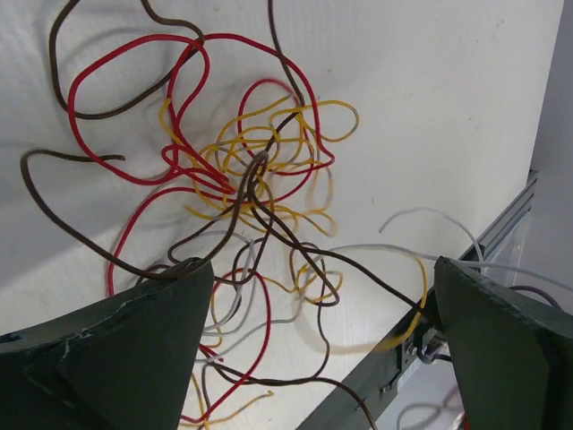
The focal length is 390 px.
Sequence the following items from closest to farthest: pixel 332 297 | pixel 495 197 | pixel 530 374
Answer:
pixel 530 374, pixel 332 297, pixel 495 197

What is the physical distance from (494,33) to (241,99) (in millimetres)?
293

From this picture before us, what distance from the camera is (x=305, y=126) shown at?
228mm

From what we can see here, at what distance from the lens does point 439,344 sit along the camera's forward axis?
0.473 metres

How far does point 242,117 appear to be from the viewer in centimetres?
19.7

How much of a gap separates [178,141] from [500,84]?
14.30 inches

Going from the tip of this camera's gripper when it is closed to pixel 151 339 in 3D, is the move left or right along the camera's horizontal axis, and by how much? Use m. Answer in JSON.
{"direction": "left", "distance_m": 0.047}

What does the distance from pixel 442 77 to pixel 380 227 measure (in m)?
0.135

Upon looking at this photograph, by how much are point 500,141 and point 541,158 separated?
0.207 m

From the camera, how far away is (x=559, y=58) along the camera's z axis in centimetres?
49.5

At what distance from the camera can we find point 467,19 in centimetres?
30.8

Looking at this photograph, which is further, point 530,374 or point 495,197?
point 495,197

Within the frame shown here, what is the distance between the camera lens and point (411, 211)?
1.144ft

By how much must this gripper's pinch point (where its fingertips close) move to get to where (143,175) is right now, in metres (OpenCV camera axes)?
(-0.075, -0.037, 0.025)

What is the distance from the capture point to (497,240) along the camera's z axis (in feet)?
1.845

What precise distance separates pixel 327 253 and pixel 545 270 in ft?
2.002

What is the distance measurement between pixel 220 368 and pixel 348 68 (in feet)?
0.665

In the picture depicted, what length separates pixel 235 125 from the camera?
19.6cm

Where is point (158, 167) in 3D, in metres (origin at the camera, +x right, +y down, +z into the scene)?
(-0.056, -0.021, 0.177)

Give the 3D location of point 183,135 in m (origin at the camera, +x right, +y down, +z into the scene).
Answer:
(-0.046, -0.036, 0.180)

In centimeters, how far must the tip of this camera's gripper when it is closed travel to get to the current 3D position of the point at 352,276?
17.4

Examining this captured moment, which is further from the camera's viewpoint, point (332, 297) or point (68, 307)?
point (332, 297)

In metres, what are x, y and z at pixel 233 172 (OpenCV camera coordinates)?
(-0.027, -0.022, 0.205)

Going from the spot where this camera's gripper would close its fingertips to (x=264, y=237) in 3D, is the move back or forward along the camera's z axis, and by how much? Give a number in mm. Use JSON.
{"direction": "forward", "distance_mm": 86}

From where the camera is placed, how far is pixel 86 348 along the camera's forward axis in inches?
2.94

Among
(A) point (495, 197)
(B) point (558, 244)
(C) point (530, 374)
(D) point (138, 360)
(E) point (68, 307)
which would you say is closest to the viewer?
(C) point (530, 374)
